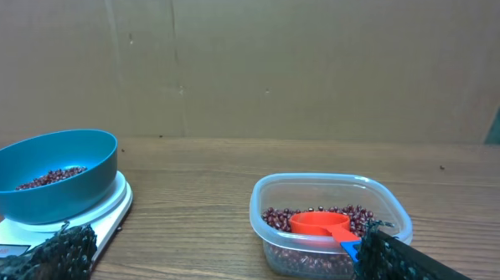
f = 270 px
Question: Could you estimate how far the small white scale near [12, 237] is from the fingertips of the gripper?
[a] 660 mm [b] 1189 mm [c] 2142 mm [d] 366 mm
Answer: d

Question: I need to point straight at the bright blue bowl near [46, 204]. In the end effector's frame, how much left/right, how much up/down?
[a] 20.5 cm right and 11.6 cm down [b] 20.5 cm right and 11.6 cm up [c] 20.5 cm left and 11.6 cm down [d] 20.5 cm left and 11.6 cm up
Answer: c

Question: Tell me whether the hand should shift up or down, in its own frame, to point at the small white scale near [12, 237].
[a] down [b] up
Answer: a

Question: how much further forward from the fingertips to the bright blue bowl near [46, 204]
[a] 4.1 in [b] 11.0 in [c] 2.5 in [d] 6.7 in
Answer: d

